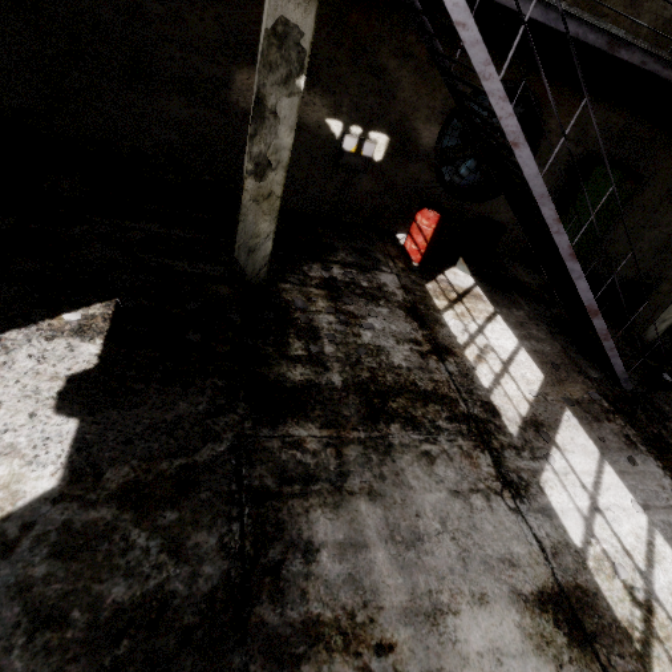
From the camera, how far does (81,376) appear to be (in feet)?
13.6

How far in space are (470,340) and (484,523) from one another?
327 cm

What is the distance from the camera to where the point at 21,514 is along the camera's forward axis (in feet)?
10.0

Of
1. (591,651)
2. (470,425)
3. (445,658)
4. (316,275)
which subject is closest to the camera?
(445,658)

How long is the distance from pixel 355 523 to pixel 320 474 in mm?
562

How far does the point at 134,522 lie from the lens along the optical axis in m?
3.20

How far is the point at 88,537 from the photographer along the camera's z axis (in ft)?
9.98

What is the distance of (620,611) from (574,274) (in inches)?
140

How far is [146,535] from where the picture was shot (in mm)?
3146

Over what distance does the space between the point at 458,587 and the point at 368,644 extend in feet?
3.17

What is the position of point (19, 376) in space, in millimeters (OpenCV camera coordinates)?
(-2866, 386, 3964)

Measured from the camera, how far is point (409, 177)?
341 inches

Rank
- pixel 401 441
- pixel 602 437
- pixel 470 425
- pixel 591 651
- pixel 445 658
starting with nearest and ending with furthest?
pixel 445 658 → pixel 591 651 → pixel 401 441 → pixel 470 425 → pixel 602 437

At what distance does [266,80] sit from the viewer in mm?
4736

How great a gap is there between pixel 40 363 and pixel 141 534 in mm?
2070

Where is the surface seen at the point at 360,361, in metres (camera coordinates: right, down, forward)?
(0.33, 0.35, 5.48)

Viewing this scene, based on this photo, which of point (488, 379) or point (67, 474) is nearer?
point (67, 474)

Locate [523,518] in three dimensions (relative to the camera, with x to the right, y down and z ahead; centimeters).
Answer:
(195, 190, 419)

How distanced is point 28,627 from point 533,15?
7.42 metres

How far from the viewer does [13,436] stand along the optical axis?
350 centimetres

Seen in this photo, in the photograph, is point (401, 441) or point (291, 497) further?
point (401, 441)

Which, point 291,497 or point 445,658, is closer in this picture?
point 445,658

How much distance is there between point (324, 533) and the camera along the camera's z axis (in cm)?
352
